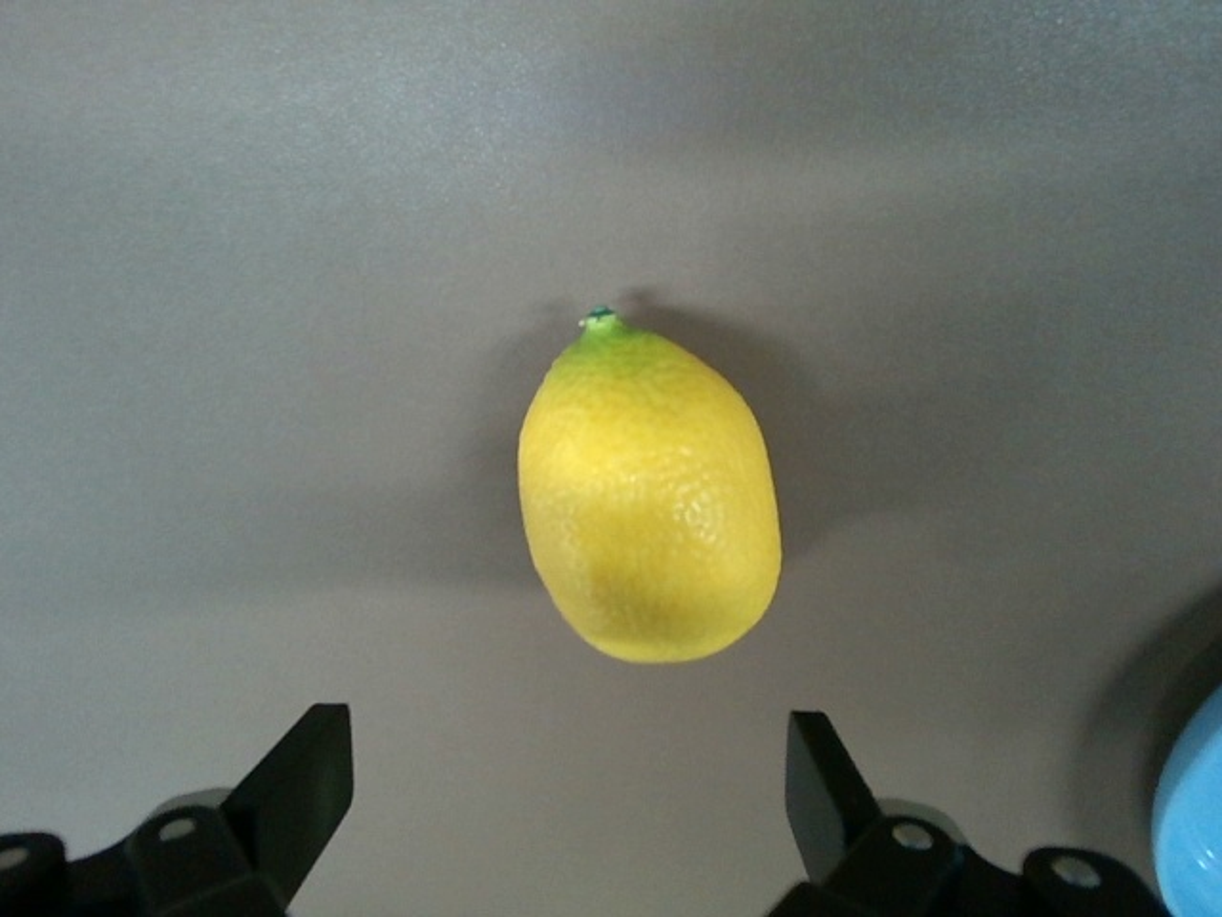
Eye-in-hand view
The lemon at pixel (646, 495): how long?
I'd put the lemon at pixel (646, 495) at 82 mm.
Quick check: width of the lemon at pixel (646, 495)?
Just about 58 mm.
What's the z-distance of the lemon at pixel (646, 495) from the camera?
I'd say 158 mm.
